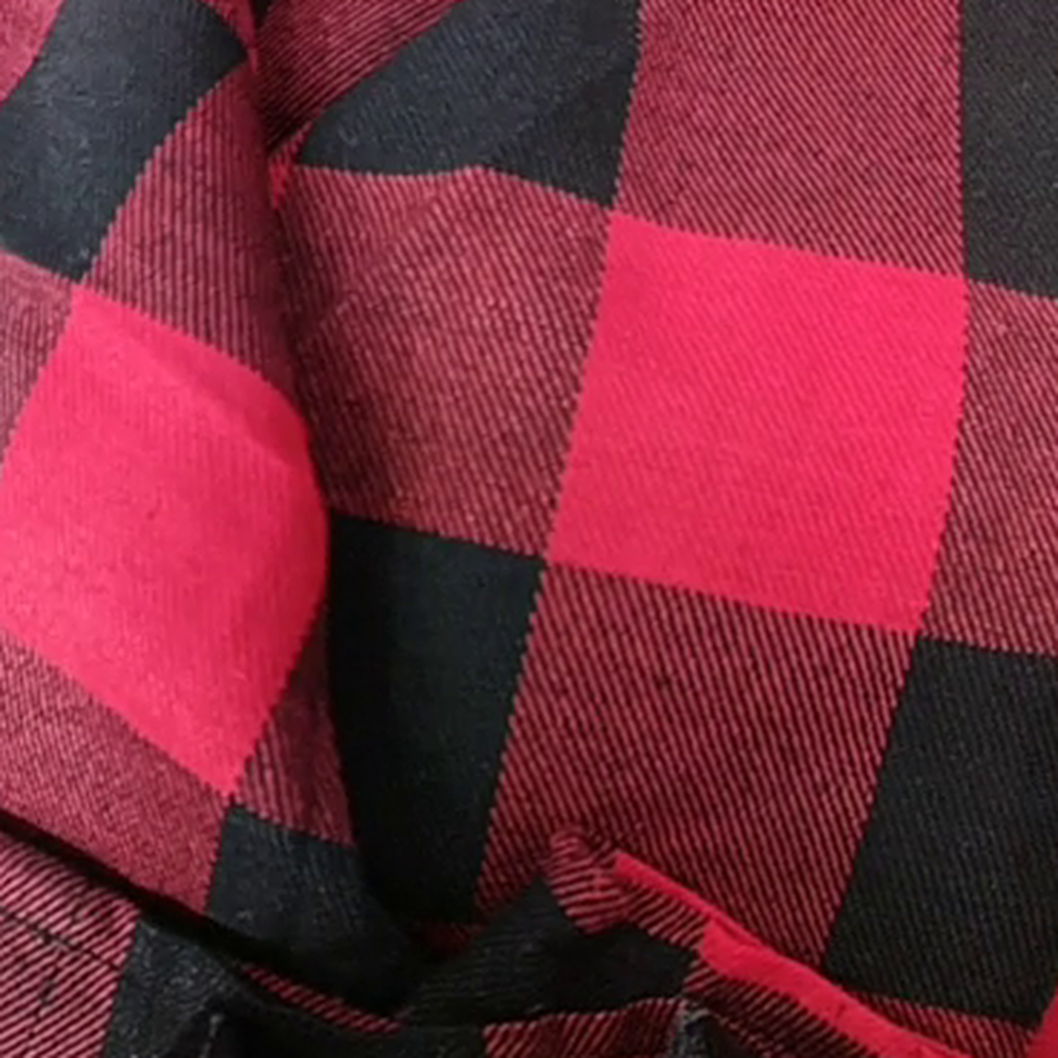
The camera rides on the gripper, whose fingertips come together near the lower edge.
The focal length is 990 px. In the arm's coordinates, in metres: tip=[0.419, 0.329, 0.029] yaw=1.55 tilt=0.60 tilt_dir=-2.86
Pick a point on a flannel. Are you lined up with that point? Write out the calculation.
Flannel: at (541, 654)
Spot straight below the gripper: (452, 1056)
Gap right in the image ≈ 0.009 m
Gap up in the image ≈ 0.042 m
Image right, in the arm's axes = (cos(yaw), sin(yaw)) = (cos(1.55), sin(1.55)) = (0.021, 1.000)
Image up, in the arm's axes = (-sin(yaw), cos(yaw)) = (-1.000, 0.021)
Move = gap right · image right + gap up · image up = 0.009 · (0.021, 1.000) + 0.042 · (-1.000, 0.021) = (-0.042, 0.010) m
Goal = tip + move = (0.419, 0.329) + (-0.042, 0.010) = (0.377, 0.339) m
Length of the move = √((-0.042)² + 0.010²) = 0.043 m
Lined up (within 0.02 m)? 0.043 ≥ 0.02, so no
